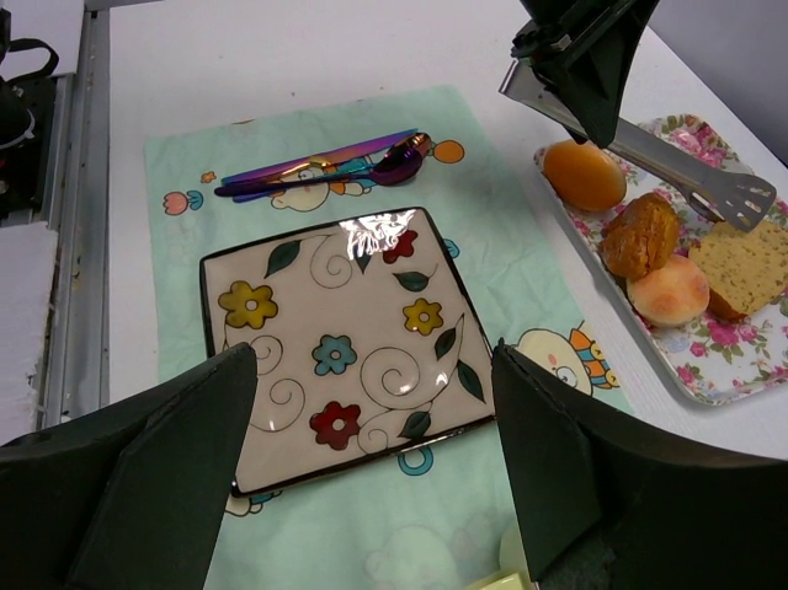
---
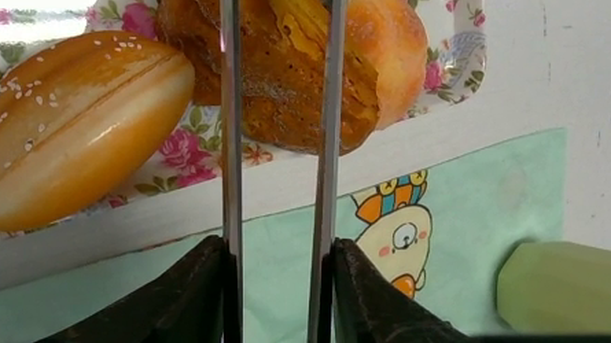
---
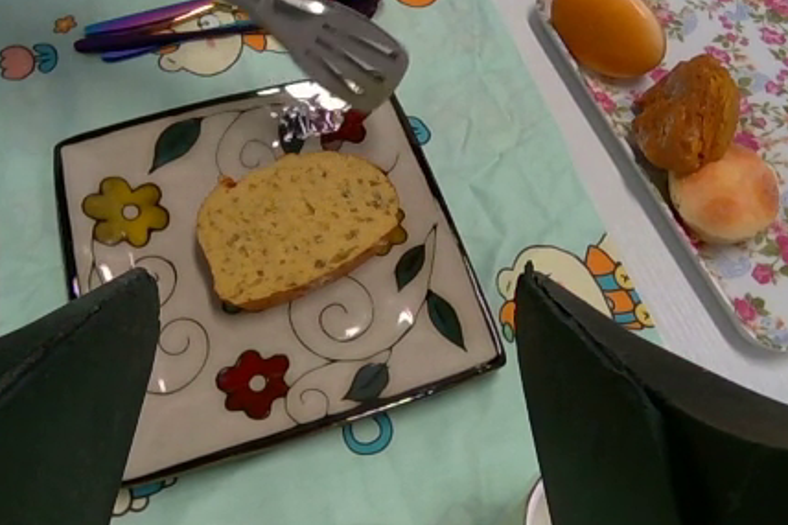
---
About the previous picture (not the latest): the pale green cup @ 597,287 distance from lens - 33 cm
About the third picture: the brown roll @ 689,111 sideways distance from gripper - right 20 cm
